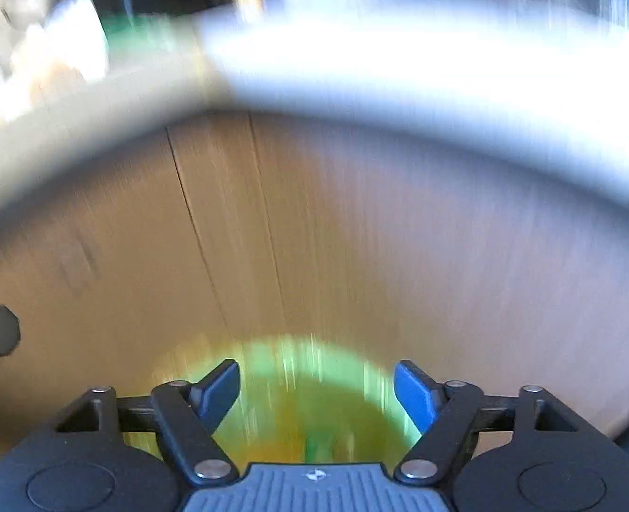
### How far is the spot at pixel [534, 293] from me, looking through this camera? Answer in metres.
around 0.198m

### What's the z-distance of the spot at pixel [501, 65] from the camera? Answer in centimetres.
around 12.7cm

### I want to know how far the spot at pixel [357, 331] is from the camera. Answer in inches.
around 13.9in

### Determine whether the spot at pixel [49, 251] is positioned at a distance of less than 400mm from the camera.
yes

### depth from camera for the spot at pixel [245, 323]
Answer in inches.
around 16.8in

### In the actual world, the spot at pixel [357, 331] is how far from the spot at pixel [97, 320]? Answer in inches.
around 10.0in

